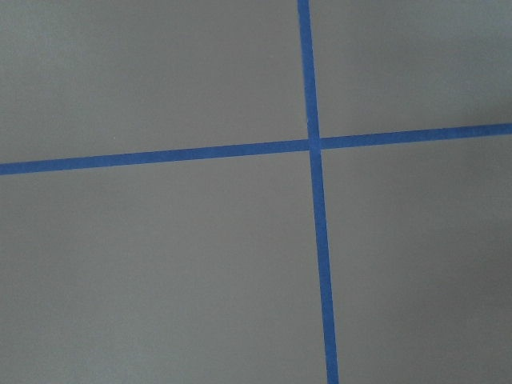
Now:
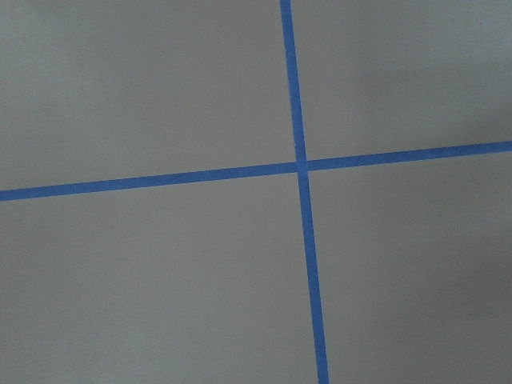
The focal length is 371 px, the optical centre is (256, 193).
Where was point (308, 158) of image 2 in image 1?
[321, 136]
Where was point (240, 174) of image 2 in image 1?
[247, 151]
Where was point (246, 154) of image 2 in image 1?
[255, 129]
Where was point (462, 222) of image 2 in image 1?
[484, 207]
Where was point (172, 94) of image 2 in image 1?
[174, 62]
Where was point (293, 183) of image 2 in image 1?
[305, 162]
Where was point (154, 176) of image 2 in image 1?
[153, 152]
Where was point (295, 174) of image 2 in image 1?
[307, 153]
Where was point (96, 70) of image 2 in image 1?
[91, 34]
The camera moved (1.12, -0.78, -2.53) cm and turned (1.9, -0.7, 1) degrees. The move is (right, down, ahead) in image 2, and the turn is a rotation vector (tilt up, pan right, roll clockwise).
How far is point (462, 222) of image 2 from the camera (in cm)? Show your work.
Match in image 1: (484, 207)
Lens distortion: small
Without the rotation = (484, 207) rotated by (-1.9, 0.7, -1) degrees = (491, 215)
Parallax in x = 491 - 462 = 29 px
Pixels from centre = 491 - 256 = 235 px
Depth = (focal length * move right - pixels from centre * move ahead) / parallax = (371 * 1.12 - 235 * (-2.53)) / 29 = (415.52 - (-594.55)) / 29 = 1010.07 / 29 = 34.8 cm
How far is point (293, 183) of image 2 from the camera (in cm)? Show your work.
Match in image 1: (305, 162)
Lens distortion: small
Without the rotation = (305, 162) rotated by (-1.9, 0.7, -1) degrees = (309, 173)
Parallax in x = 309 - 293 = 16 px
Pixels from centre = 309 - 256 = 53 px
Depth = (focal length * move right - pixels from centre * move ahead) / parallax = (371 * 1.12 - 53 * (-2.53)) / 16 = (415.52 - (-134.09)) / 16 = 549.61 / 16 = 34.4 cm
